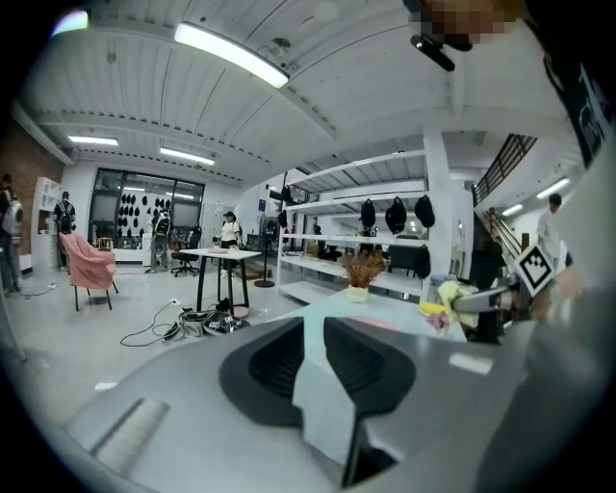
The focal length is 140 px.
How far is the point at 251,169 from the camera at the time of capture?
3657 millimetres

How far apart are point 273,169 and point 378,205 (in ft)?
9.951

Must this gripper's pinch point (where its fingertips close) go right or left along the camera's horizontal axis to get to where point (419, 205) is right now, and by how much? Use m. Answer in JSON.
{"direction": "right", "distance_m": 0.876}

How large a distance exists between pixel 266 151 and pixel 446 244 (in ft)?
11.915

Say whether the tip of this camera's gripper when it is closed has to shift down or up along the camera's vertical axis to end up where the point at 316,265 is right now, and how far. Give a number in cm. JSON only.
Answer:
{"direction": "down", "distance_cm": 22.3}

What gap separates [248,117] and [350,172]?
6.306 feet

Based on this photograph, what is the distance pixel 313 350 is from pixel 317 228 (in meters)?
3.228

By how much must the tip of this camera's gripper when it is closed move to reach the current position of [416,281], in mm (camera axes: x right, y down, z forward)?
(1100, 347, 1201)

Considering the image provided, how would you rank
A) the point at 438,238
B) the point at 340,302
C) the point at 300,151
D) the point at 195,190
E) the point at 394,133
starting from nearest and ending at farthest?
the point at 340,302, the point at 438,238, the point at 394,133, the point at 300,151, the point at 195,190

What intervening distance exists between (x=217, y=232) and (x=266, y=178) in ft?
7.126

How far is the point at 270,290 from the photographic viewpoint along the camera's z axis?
8.212 ft

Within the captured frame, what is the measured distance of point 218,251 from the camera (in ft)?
4.591

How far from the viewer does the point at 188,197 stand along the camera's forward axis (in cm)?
343.4

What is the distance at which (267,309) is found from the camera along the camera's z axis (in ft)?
5.964

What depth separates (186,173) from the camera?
3.269 meters

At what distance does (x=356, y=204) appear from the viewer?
168.4 cm

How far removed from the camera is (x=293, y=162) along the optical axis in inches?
123.20

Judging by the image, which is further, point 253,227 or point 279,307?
point 253,227

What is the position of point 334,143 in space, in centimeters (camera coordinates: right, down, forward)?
(42.2, -183.1, 232.5)

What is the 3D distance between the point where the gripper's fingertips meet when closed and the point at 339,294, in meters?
0.723

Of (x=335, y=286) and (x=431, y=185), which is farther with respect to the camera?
(x=335, y=286)

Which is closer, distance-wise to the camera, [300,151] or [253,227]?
[300,151]

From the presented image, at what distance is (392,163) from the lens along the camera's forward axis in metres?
1.334

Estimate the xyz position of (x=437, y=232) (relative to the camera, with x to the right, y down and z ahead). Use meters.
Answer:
(1.373, -0.124, 1.283)

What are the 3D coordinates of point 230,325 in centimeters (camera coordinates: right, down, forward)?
(-77.2, 78.5, 116.9)

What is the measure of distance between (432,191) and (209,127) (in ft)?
11.374

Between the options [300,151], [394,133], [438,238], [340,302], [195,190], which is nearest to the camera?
[340,302]
